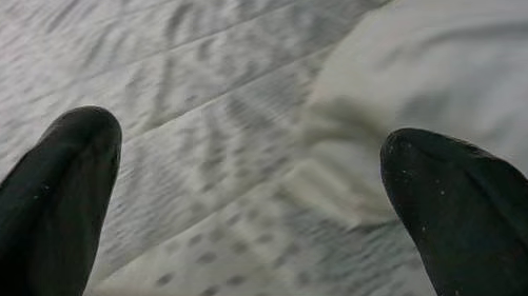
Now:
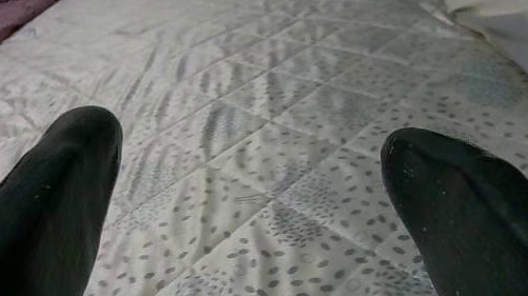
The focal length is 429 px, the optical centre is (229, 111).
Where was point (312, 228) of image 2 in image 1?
[263, 120]
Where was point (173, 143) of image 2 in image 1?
[135, 28]
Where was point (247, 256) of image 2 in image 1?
[195, 135]
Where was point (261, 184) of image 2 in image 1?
[220, 77]
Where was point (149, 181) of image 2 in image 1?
[106, 56]
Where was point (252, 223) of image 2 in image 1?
[206, 107]
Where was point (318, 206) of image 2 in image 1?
[273, 103]
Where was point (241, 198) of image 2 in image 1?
[199, 85]
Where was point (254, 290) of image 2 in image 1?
[199, 163]
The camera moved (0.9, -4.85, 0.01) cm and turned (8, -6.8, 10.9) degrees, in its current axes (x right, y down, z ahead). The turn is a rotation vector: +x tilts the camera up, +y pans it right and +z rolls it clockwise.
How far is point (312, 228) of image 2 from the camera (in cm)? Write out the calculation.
Same point in image 1: (263, 120)
Lens distortion: small
Without the rotation = (263, 120) rotated by (-8, 6.8, -10.9) degrees = (322, 169)
Shift in y = 169 - 228 = -59 px
Pixels from centre = 169 - 111 = 58 px
Depth = (focal length * move down - pixels from centre * move ahead) / shift = (429 * (-4.85) - 58 * 0.01) / (-59) = (-2080.65 - 0.58) / (-59) = -2081.23 / (-59) = 35.3 cm
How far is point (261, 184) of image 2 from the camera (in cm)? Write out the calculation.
Same point in image 1: (220, 77)
Lens distortion: small
Without the rotation = (220, 77) rotated by (-8, 6.8, -10.9) degrees = (270, 134)
Shift in y = 134 - 184 = -50 px
Pixels from centre = 134 - 111 = 23 px
Depth = (focal length * move down - pixels from centre * move ahead) / shift = (429 * (-4.85) - 23 * 0.01) / (-50) = (-2080.65 - 0.23) / (-50) = -2080.88 / (-50) = 41.6 cm
